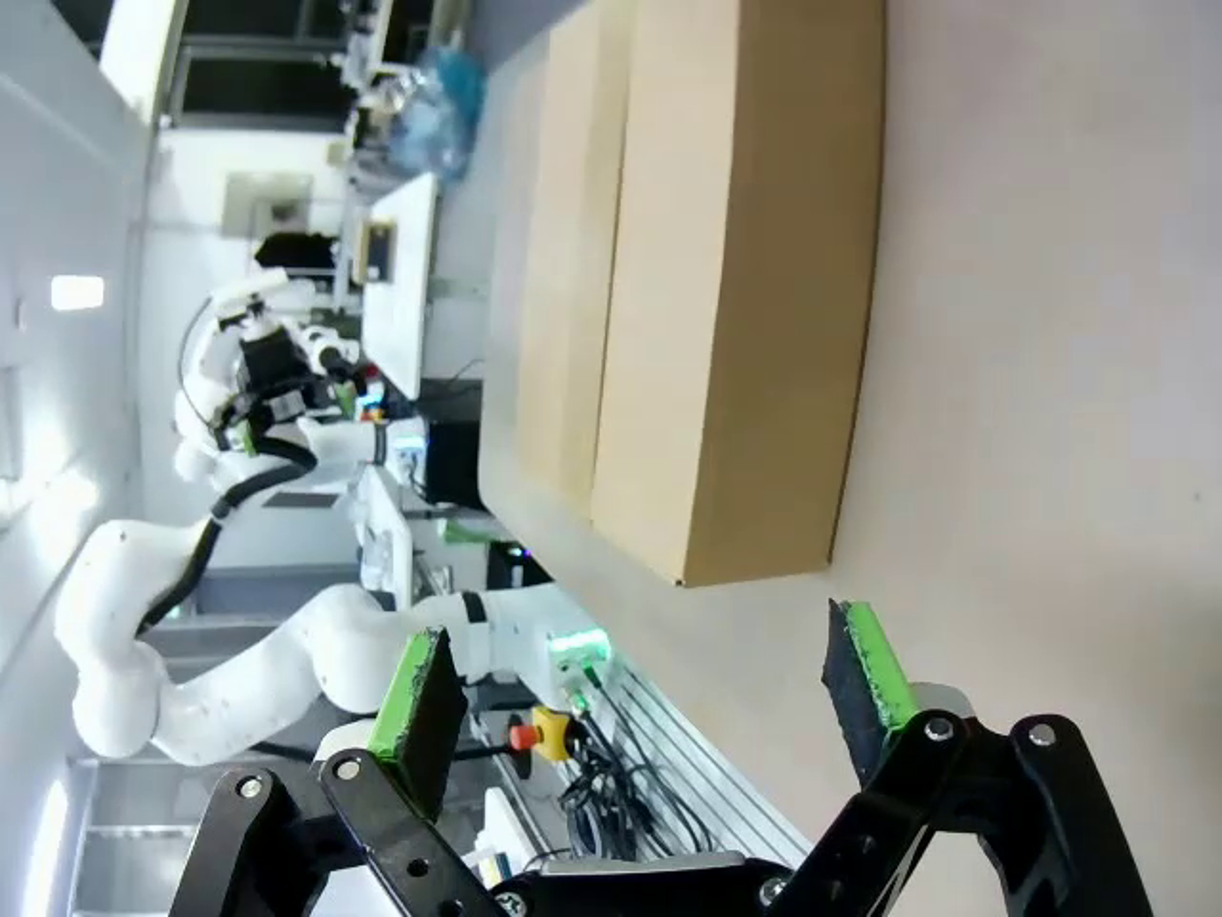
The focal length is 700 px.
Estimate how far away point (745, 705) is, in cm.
46.5
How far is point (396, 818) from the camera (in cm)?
8.4
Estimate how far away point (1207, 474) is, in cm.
19.6
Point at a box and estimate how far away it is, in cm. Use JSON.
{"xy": [753, 144], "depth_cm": 29.3}
